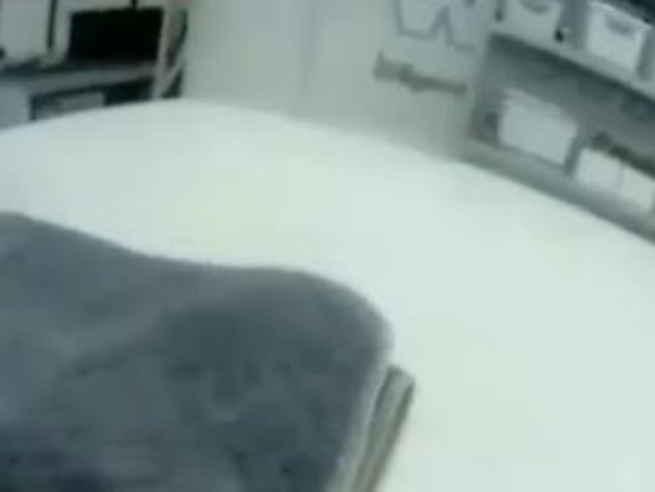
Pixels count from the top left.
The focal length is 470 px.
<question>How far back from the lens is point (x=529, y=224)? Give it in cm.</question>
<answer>67.1</answer>
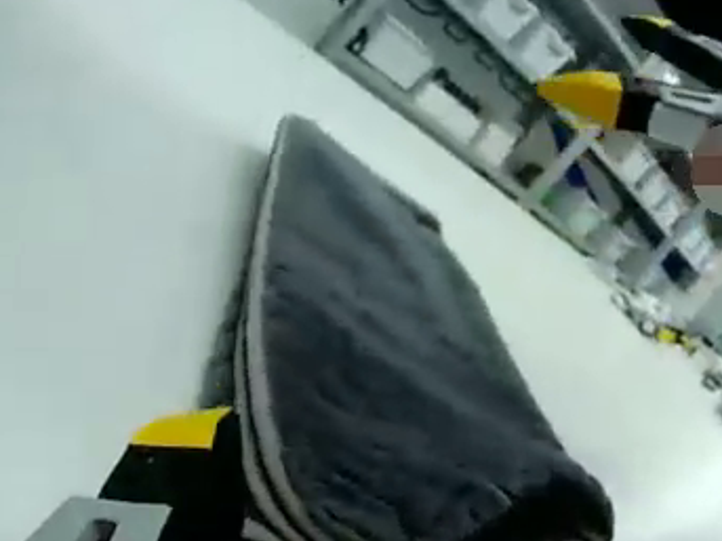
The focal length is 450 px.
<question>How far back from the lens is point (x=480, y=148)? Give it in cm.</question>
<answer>268.5</answer>
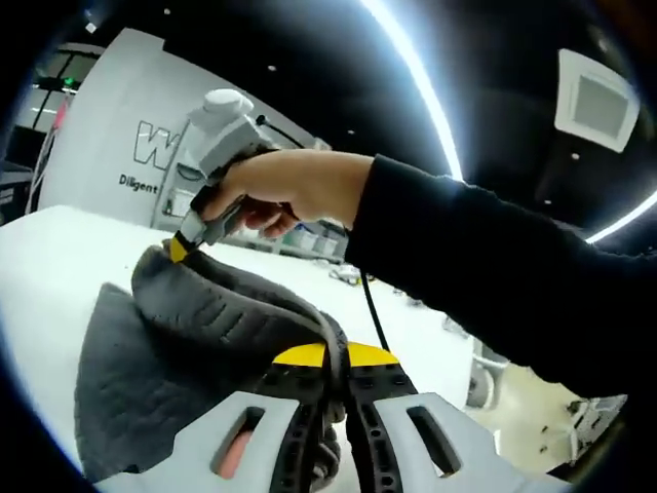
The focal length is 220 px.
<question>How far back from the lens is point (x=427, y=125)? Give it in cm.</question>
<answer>256.0</answer>
